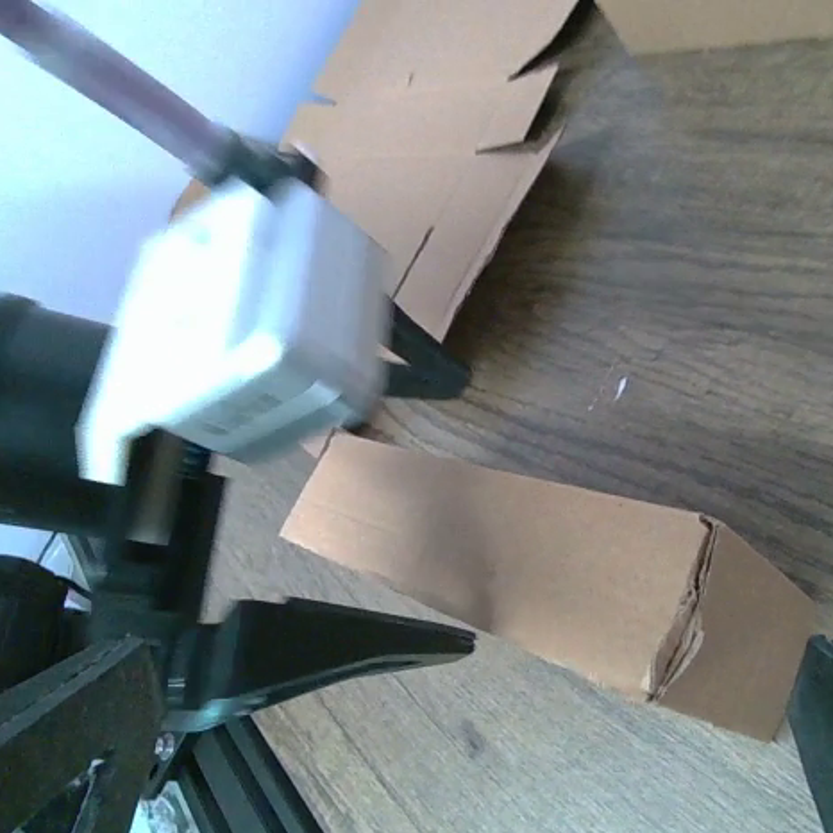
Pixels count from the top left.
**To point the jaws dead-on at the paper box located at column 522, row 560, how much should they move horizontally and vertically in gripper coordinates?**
1.5 centimetres to the right / 5.5 centimetres down

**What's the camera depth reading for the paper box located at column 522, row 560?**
21.3 centimetres

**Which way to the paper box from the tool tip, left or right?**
right

